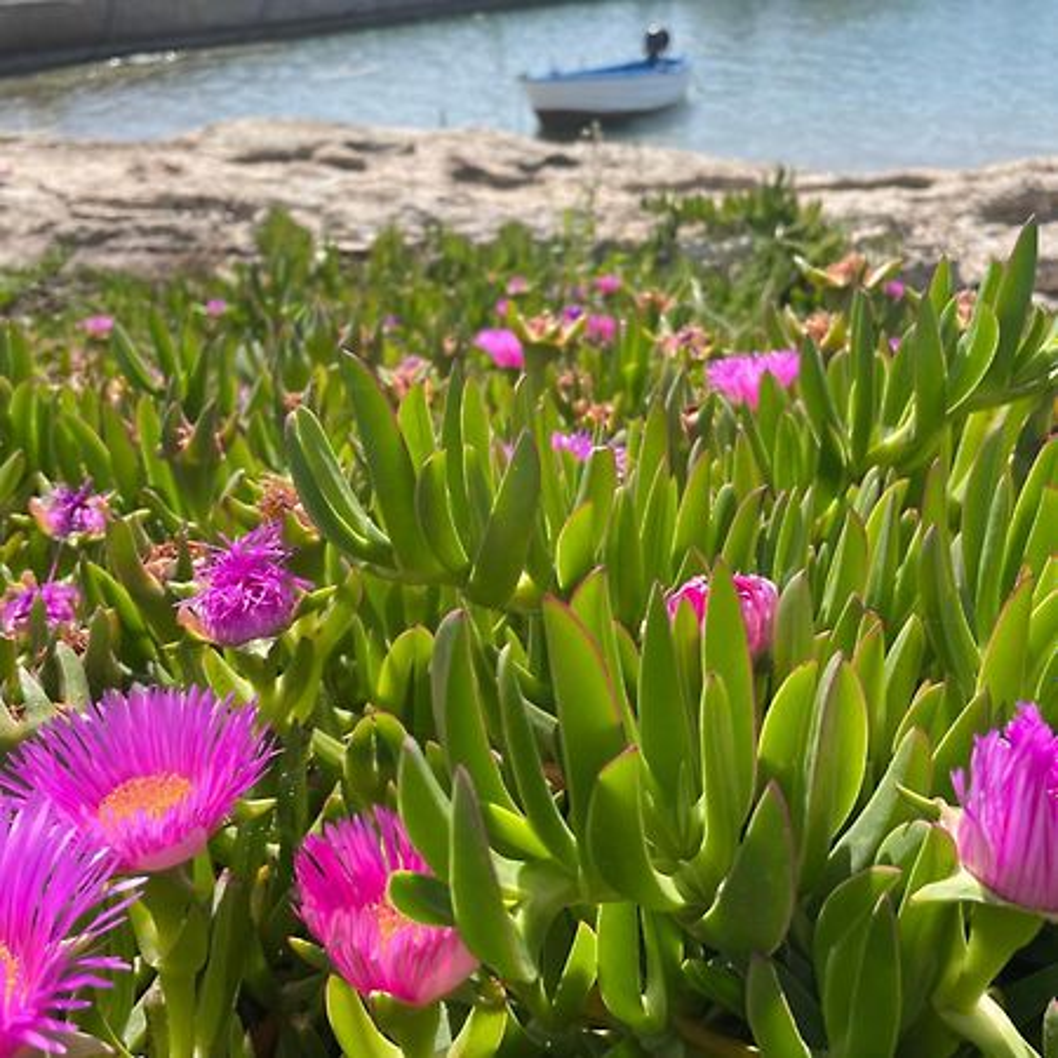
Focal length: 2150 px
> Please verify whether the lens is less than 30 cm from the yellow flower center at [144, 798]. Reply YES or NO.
NO
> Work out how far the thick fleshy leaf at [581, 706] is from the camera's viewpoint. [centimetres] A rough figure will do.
Somewhere near 60 cm.
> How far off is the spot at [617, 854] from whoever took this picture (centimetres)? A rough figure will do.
60 cm.
